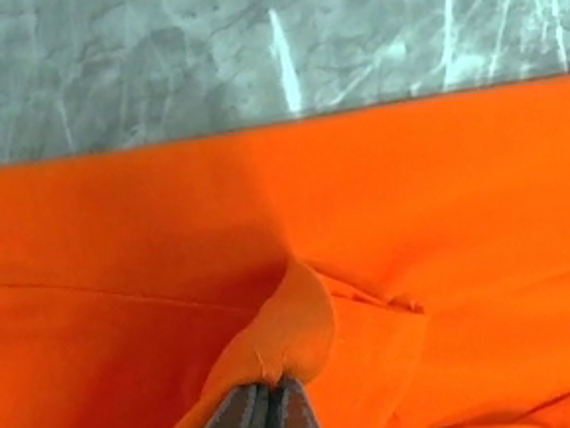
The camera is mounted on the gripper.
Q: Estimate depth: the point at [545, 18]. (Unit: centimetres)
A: 27.8
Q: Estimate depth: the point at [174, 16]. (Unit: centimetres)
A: 21.8
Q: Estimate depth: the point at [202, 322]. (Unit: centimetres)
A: 22.9
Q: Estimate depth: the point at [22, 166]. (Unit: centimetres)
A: 20.2
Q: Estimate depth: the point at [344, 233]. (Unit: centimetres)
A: 24.2
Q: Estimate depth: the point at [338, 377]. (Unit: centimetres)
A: 24.9
